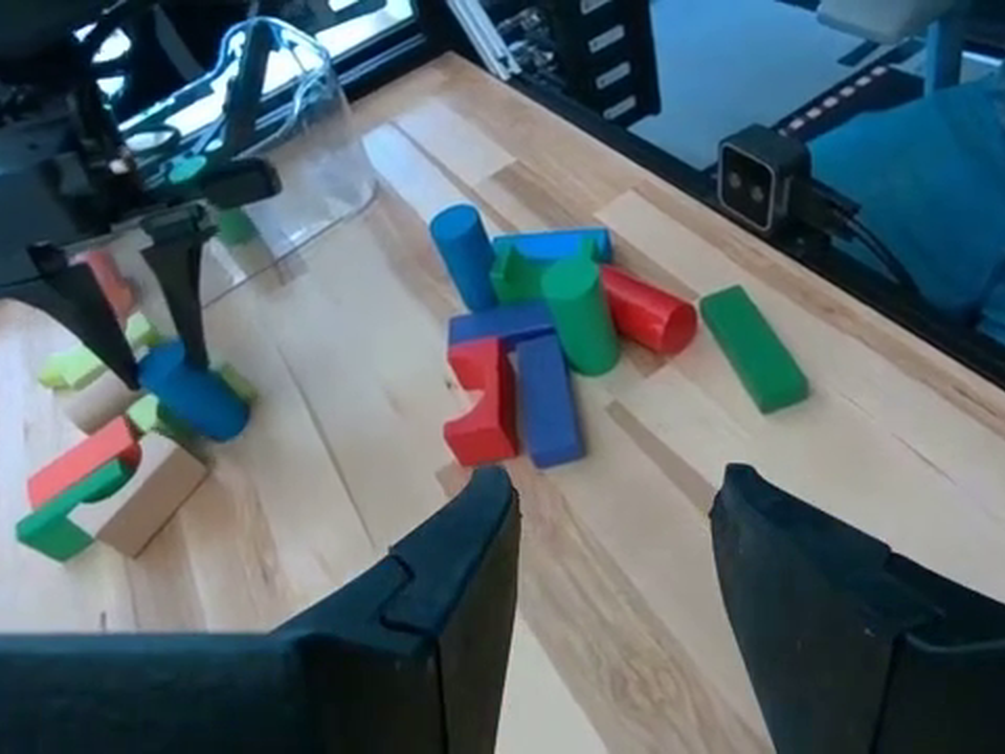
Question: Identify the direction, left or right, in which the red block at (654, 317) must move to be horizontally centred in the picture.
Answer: Left

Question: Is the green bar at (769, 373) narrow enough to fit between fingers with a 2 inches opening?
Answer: Yes

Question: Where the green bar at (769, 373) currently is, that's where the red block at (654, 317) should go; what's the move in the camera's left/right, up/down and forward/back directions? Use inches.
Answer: 2.0 inches to the right, then 1.1 inches down, then 1.0 inches back

